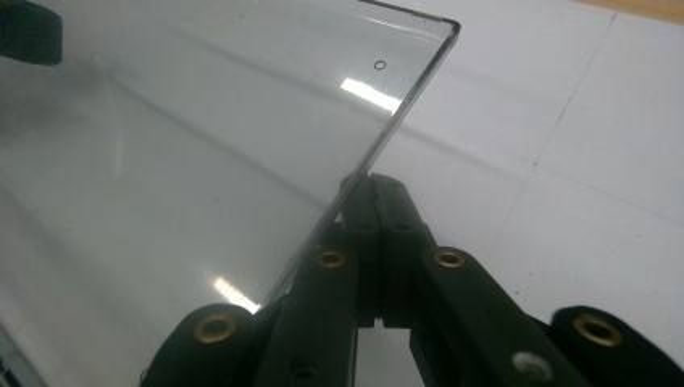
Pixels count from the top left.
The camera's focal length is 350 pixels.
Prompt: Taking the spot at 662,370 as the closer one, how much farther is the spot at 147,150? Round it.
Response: 12 centimeters

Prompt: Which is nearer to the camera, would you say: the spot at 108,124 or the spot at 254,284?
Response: the spot at 254,284

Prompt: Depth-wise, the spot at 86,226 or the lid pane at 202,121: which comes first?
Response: the spot at 86,226

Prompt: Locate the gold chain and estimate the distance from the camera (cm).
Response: This photo doesn't show any gold chain.

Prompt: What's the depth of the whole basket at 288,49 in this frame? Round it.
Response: The camera can't see the whole basket from here.

